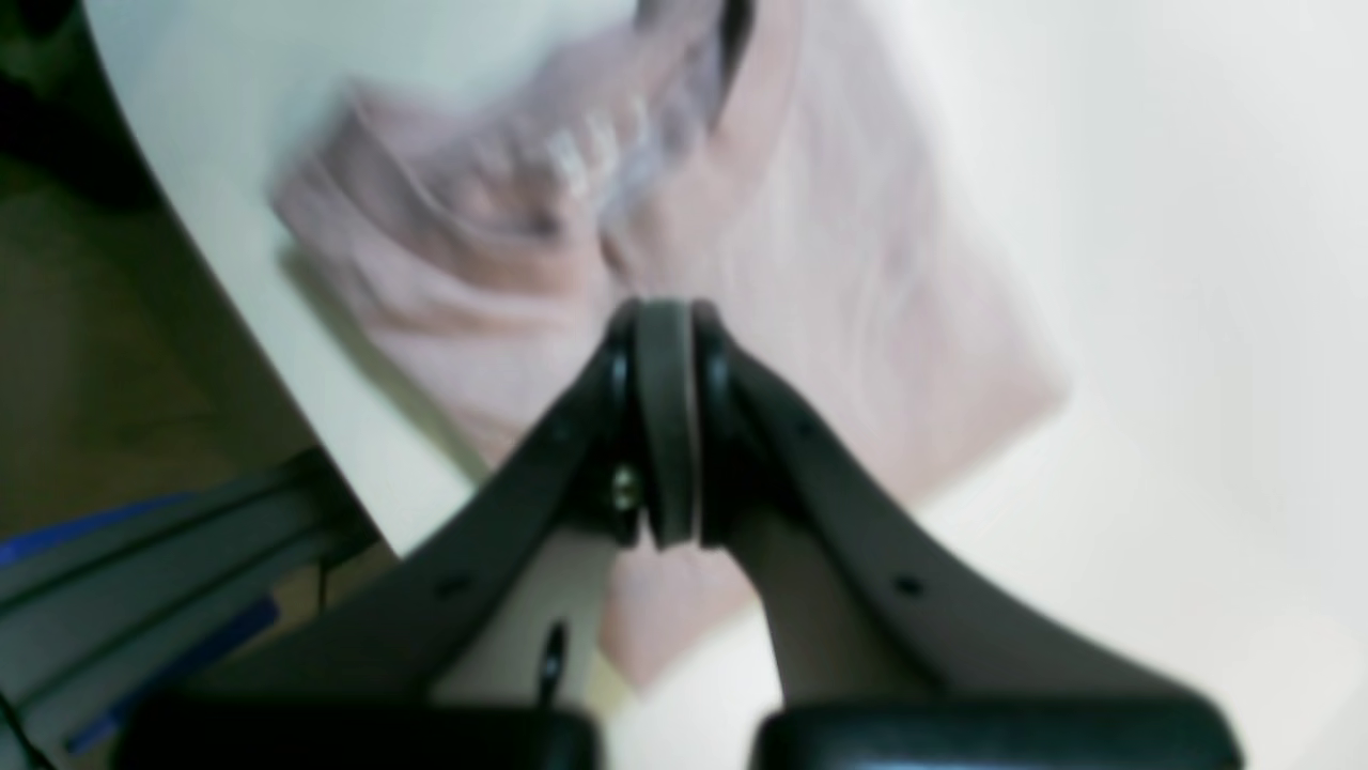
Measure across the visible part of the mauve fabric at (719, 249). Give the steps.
True size ≈ 20.3 cm
Edge pixels: (437, 402), (924, 139)
Size in the image = sqrt((924 - 437)^2 + (402 - 139)^2) = 553 px
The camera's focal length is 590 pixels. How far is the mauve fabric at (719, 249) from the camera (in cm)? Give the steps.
Distance = focal length * true size / size in the image = 590 * 20.3 / 553 = 21.7 cm
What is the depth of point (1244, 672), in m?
0.265
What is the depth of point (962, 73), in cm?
22.8
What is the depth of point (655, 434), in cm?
9.3
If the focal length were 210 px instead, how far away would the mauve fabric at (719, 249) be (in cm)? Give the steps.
Distance = focal length * true size / size in the image = 210 * 20.3 / 553 = 7.7 cm
